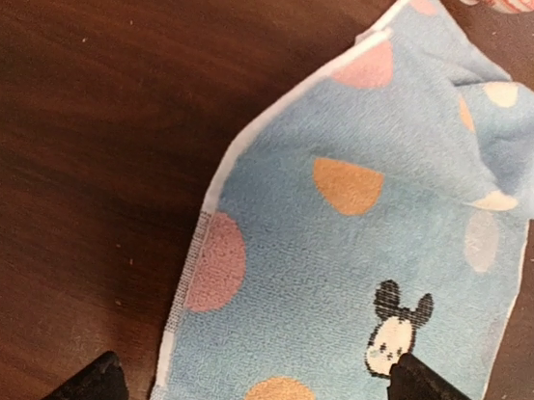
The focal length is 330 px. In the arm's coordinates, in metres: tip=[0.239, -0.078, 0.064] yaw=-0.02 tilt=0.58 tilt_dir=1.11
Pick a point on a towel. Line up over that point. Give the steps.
Towel: pixel (360, 237)
Going straight down, the gripper lands at: (226, 330)
Offset right in the image ≈ 0.071 m
Offset up in the image ≈ 0.044 m
Image right, in the arm's axes = (cos(yaw), sin(yaw)) = (cos(-0.02), sin(-0.02)) = (1.000, -0.020)
Image up, in the arm's axes = (-sin(yaw), cos(yaw)) = (0.020, 1.000)
Move = offset right * image right + offset up * image up = 0.071 * (1.000, -0.020) + 0.044 * (0.020, 1.000) = (0.072, 0.043) m
New position = tip + move = (0.239, -0.078) + (0.072, 0.043) = (0.311, -0.035) m
Length of the move = sqrt(0.072^2 + 0.043^2) = 0.084 m
Lined up to begin with (within 0.02 m)? 0.084 >= 0.02, so no
